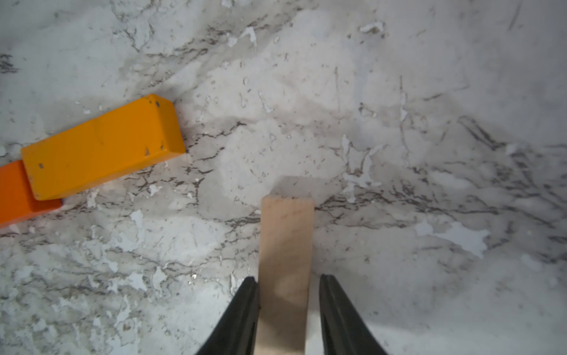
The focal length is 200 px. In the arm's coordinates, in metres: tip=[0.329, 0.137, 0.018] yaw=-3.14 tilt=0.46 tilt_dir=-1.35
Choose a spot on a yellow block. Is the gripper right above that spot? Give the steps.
Yellow block: pixel (133, 138)
Spot straight below the gripper: (286, 289)
Offset right in the image ≈ -0.077 m
Offset up in the image ≈ 0.067 m
Image right, in the arm's axes = (cos(yaw), sin(yaw)) = (cos(-3.14), sin(-3.14)) = (-1.000, -0.002)
Image up, in the arm's axes = (-sin(yaw), cos(yaw)) = (0.002, -1.000)
Move = offset right · image right + offset up · image up = -0.077 · (-1.000, -0.002) + 0.067 · (0.002, -1.000) = (0.077, -0.067) m
New position = tip + move = (0.329, 0.137) + (0.077, -0.067) = (0.406, 0.070) m
Distance to move = √(0.077² + (-0.067)²) = 0.102 m
Lined up (within 0.02 m)? 0.102 ≥ 0.02, so no
